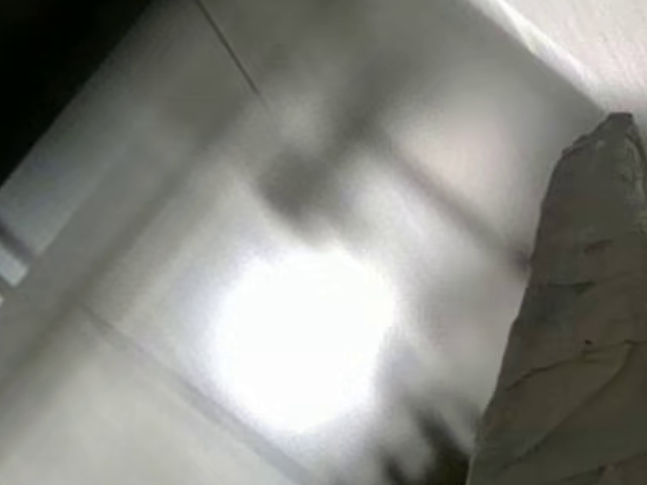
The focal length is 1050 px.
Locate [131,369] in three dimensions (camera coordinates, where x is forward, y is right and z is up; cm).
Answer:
(131.3, -21.6, -14.7)

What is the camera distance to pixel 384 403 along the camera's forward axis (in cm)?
128.6

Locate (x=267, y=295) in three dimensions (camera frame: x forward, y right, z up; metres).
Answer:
(1.301, -0.061, -0.062)

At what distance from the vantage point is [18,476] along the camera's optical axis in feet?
4.338

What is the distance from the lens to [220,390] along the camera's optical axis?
1304 mm

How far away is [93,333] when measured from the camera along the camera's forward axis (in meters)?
1.318

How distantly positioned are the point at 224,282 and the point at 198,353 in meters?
0.088

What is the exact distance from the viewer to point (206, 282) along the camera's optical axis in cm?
130.8

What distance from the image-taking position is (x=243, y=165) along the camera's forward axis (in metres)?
1.304

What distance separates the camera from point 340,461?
4.231ft

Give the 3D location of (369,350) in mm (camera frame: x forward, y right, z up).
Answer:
(1289, 58, -128)

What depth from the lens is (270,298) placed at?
1300 mm

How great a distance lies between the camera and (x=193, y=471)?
1.305 metres
